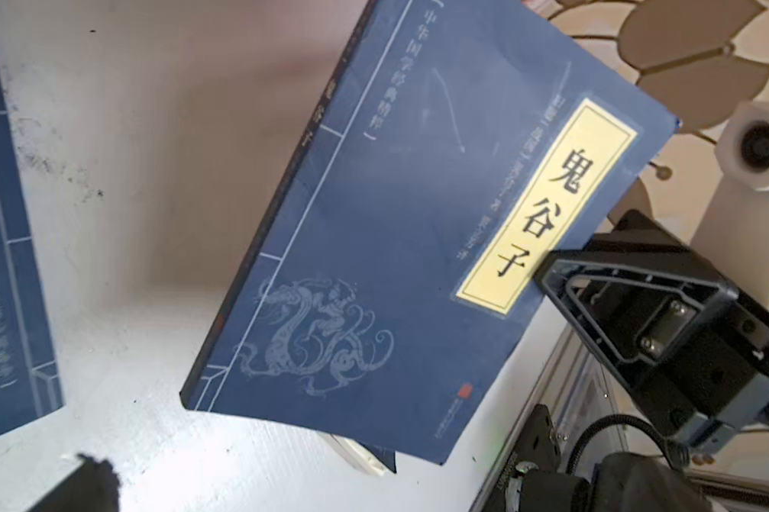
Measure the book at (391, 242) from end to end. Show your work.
Physical size ~ 18.6 cm
Edge pixels: (269, 419), (546, 21)
Apparent size = sqrt((546 - 269)**2 + (419 - 21)**2) = 485 px
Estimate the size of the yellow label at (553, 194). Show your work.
Physical size ~ 9.7 cm
Edge pixels: (475, 304), (611, 114)
Apparent size = sqrt((611 - 475)**2 + (304 - 114)**2) = 234 px
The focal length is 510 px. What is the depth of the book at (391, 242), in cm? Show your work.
Distance from the camera = focal length * physical size / apparent size = 510 * 18.6 / 485 = 19.6 cm
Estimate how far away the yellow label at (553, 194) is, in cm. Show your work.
Distance from the camera = focal length * physical size / apparent size = 510 * 9.7 / 234 = 21.1 cm
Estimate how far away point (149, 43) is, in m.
0.264
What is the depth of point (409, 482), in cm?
38.0
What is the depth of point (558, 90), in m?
0.206
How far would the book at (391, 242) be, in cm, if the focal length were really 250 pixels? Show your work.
Distance from the camera = focal length * physical size / apparent size = 250 * 18.6 / 485 = 9.6 cm
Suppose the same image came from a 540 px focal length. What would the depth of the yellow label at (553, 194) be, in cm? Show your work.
Distance from the camera = focal length * physical size / apparent size = 540 * 9.7 / 234 = 22.4 cm
